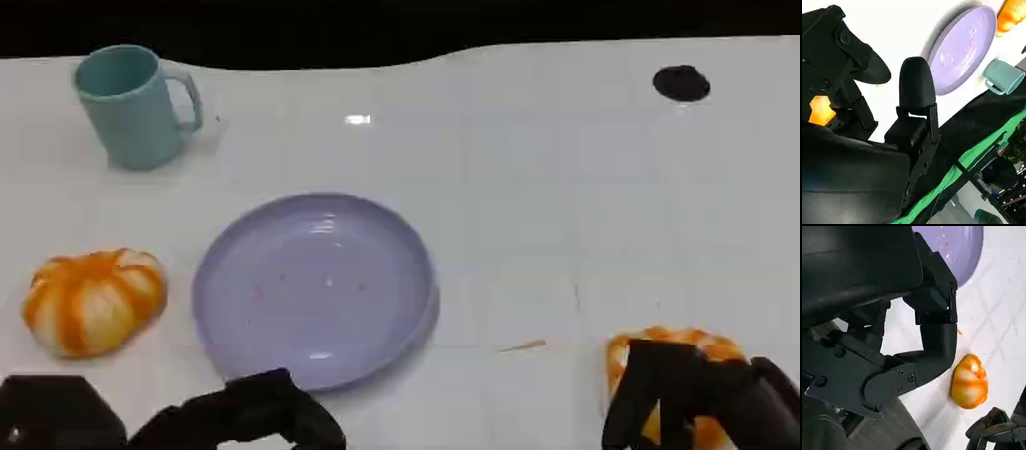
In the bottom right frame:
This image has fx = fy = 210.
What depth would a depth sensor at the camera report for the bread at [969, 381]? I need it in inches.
15 in.
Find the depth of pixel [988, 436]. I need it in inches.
9 in.
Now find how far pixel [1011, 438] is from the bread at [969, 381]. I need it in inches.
6 in.
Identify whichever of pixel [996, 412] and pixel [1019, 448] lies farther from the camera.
Pixel [996, 412].
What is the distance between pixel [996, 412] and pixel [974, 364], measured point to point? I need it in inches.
5 in.
